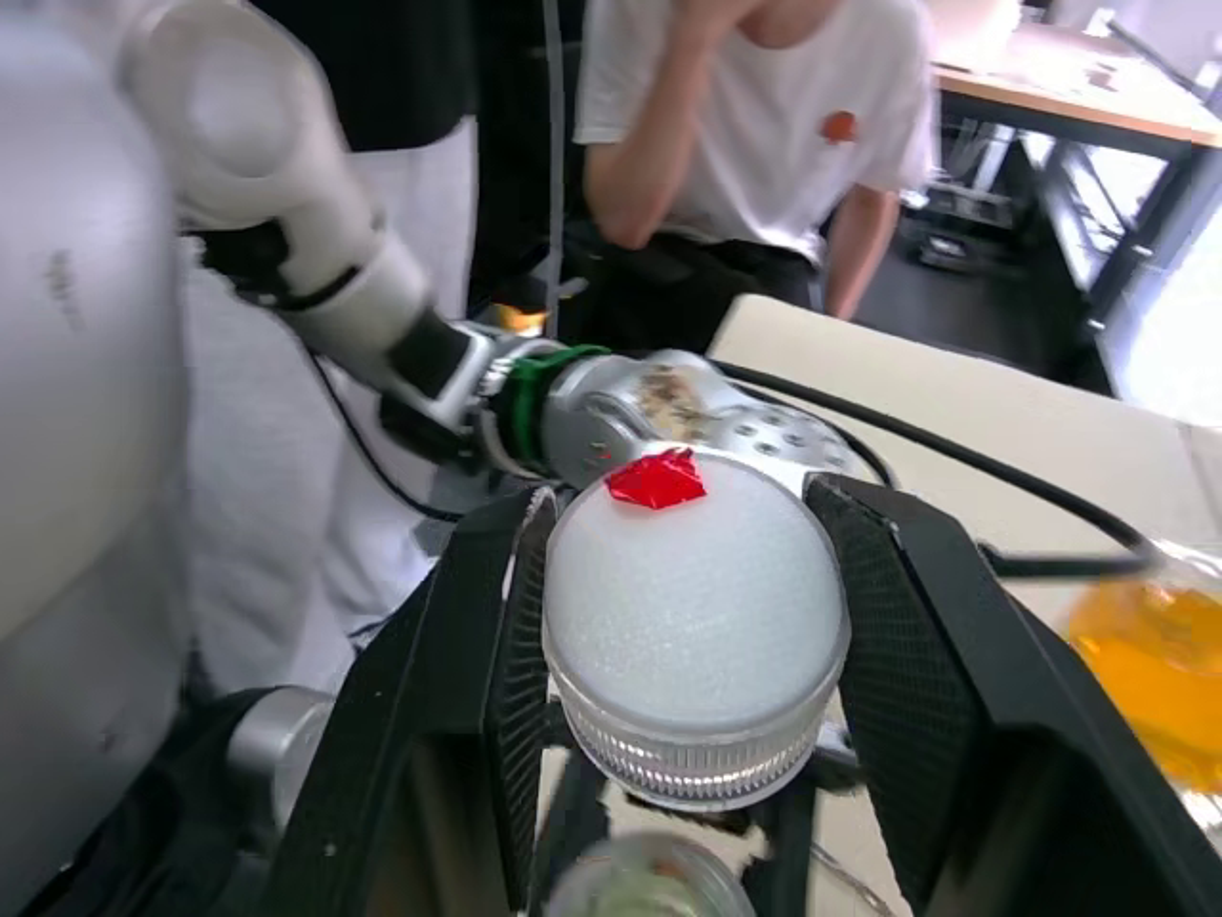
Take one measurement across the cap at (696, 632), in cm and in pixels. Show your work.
Actual size ~ 4.5 cm
Edge pixels: (654, 455), (738, 806)
Size in pixels = sqrt((738 - 654)**2 + (806 - 455)**2) = 361 px
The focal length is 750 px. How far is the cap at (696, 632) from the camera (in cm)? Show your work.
Distance = focal length * actual size / size in pixels = 750 * 4.5 / 361 = 9.3 cm
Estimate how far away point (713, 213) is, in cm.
101.4
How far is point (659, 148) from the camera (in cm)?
91.0
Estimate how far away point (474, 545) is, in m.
0.079
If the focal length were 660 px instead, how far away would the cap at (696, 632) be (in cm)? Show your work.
Distance = focal length * actual size / size in pixels = 660 * 4.5 / 361 = 8.2 cm
